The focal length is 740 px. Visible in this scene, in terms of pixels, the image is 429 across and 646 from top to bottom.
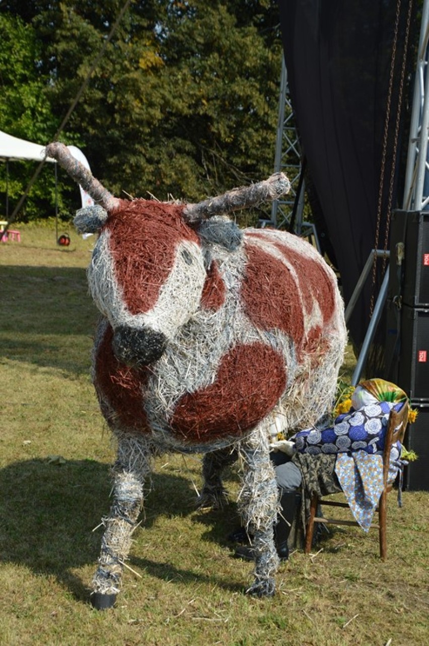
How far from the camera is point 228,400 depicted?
3291 millimetres

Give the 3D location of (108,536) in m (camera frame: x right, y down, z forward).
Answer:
(-0.50, 1.00, 3.46)

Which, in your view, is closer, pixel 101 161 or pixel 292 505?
pixel 292 505

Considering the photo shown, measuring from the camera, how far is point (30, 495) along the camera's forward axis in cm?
482

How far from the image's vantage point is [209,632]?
333 centimetres

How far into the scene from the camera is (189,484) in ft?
16.9

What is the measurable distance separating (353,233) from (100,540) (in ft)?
12.9

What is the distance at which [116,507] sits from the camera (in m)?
3.44

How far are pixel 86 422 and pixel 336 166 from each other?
341 cm

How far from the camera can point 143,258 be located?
2.89 meters

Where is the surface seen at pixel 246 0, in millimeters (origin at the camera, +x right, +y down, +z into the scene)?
(1053, -10432, 23891)

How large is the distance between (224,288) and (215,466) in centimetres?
177

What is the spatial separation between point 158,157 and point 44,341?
14.3 meters

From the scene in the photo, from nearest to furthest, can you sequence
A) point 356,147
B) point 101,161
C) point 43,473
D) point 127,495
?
1. point 127,495
2. point 43,473
3. point 356,147
4. point 101,161

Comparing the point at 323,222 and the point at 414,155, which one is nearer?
the point at 414,155

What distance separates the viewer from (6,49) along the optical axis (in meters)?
23.3

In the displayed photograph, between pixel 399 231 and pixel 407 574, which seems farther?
pixel 399 231

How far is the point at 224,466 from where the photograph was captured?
15.4 ft

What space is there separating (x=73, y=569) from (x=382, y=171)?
3773 mm

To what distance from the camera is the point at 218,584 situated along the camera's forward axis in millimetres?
3744

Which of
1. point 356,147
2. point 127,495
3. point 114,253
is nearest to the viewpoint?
point 114,253

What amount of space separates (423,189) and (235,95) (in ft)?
60.4

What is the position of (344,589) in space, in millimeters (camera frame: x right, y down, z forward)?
(666, 1362, 3768)
